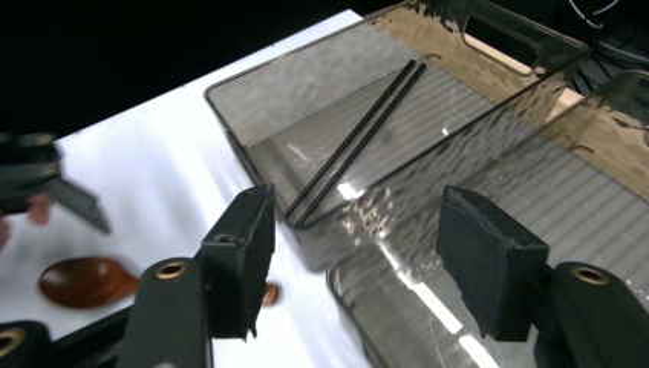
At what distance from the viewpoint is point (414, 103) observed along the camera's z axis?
13.35 inches

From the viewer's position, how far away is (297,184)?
297mm

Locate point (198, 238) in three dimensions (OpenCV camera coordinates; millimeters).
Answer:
(-105, 46, 278)

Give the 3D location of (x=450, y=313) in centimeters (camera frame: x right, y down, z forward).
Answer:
(8.4, 8.6, 22.0)

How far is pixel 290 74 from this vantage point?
299 millimetres

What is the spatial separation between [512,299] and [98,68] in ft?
1.694

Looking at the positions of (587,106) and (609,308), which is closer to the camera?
(609,308)

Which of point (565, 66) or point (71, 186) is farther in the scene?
point (565, 66)

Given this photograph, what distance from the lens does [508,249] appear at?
6.6 centimetres

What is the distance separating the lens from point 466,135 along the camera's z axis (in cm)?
21.9

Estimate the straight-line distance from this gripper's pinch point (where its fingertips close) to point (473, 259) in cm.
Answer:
4.4

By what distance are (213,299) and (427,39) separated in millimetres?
378

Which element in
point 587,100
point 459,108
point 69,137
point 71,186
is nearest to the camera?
point 71,186

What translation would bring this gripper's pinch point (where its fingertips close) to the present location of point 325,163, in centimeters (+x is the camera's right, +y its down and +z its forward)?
(-0.8, -2.5, 19.2)

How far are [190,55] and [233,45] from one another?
6.6 centimetres

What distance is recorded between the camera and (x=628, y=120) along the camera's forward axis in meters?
0.247

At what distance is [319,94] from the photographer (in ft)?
1.099

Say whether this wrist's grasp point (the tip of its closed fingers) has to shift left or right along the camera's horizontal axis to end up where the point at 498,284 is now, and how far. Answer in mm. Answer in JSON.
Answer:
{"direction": "right", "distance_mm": 28}

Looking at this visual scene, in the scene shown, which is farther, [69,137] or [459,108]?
[69,137]

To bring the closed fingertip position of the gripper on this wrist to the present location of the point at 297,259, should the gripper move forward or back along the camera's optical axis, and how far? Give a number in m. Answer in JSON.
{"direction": "forward", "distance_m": 0.144}

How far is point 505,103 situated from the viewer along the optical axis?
0.730ft

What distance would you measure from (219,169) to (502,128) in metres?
0.246

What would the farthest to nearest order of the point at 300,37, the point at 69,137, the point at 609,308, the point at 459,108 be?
the point at 300,37 → the point at 69,137 → the point at 459,108 → the point at 609,308

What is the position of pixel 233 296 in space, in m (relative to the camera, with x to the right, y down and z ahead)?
(-0.019, 0.023, 0.069)

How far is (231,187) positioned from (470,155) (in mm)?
203

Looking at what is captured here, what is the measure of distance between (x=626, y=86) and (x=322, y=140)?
0.236 m

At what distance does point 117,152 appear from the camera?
350 millimetres
